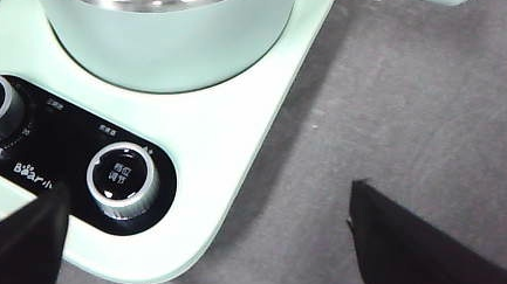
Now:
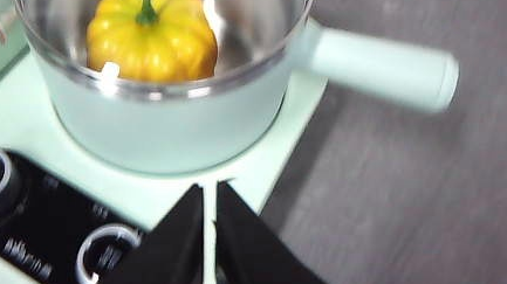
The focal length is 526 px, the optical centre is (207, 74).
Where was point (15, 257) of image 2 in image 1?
[25, 180]
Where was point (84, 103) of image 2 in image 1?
[83, 20]
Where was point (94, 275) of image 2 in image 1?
[105, 191]
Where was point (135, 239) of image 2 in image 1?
[143, 155]
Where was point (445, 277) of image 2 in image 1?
[465, 180]
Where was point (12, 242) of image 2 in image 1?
[20, 166]
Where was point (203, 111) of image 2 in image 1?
[207, 21]
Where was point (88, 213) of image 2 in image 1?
[94, 133]
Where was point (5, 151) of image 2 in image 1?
[4, 76]
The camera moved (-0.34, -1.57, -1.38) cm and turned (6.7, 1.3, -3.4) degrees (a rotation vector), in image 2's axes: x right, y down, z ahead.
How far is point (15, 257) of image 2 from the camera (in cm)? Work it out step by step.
Match in image 1: (25, 180)
Lens distortion: small
Corrected for the turn = (25, 180) rotated by (-6.7, -1.3, 3.4) degrees = (-2, 235)
Disparity in y = 235 − 257 = -22 px
Pixels from centre = 235 − 74 = 161 px
Depth = (focal length × move down − pixels from centre × move ahead) / disparity = (526 × (-1.57) − 161 × (-1.38)) / (-22) = (-825.82 − (-222.18)) / (-22) = -603.64 / (-22) = 27.4 cm
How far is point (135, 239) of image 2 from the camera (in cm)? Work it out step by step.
Match in image 1: (143, 155)
Lens distortion: small
Corrected for the turn = (143, 155) rotated by (-6.7, -1.3, 3.4) degrees = (122, 215)
Disparity in y = 215 − 239 = -24 px
Pixels from centre = 215 − 74 = 141 px
Depth = (focal length × move down − pixels from centre × move ahead) / disparity = (526 × (-1.57) − 141 × (-1.38)) / (-24) = (-825.82 − (-194.58)) / (-24) = -631.24 / (-24) = 26.3 cm
